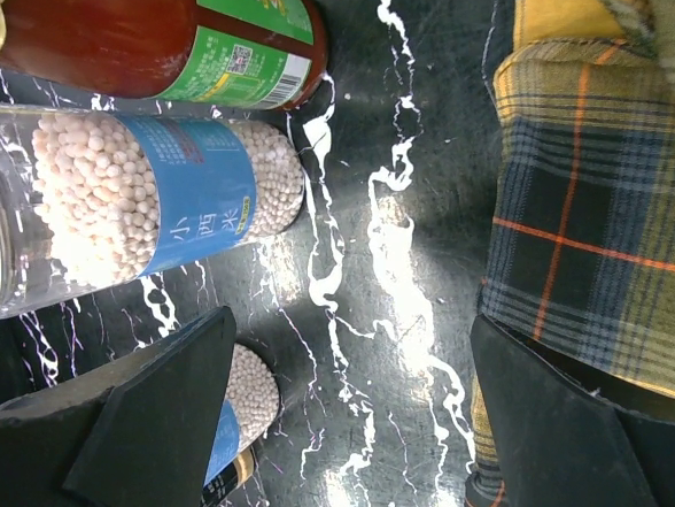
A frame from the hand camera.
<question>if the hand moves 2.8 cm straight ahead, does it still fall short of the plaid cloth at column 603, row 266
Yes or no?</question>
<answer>No.</answer>
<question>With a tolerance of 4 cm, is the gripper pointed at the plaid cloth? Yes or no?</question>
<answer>No.</answer>
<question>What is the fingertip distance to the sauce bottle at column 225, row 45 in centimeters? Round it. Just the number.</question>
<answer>10</answer>
